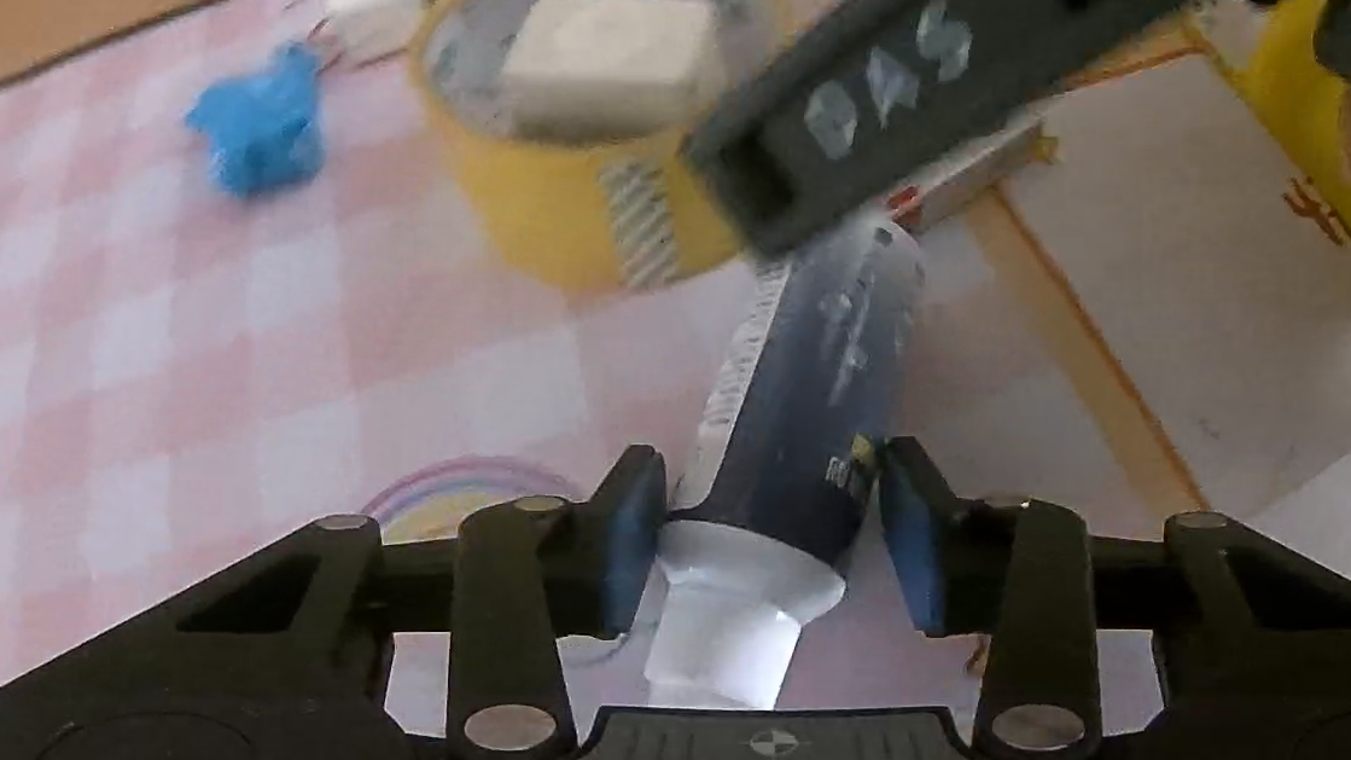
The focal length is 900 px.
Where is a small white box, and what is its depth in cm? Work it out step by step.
Location: (597, 68)
Edge pixels: (502, 67), (725, 67)
Span in the image = 725 - 502 = 223 px
True span ≈ 4.7 cm
Depth = focal length * true span / span in the image = 900 * 4.7 / 223 = 19.0 cm
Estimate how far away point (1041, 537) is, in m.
0.091
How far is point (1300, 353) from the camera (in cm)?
19.3
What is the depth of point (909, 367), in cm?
19.4
